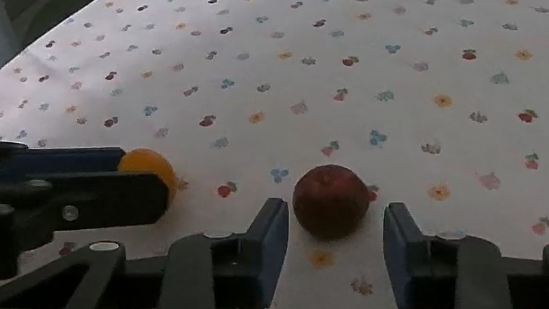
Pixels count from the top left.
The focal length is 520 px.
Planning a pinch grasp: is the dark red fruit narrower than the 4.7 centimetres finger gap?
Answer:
yep
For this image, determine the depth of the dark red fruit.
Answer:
17.3 centimetres
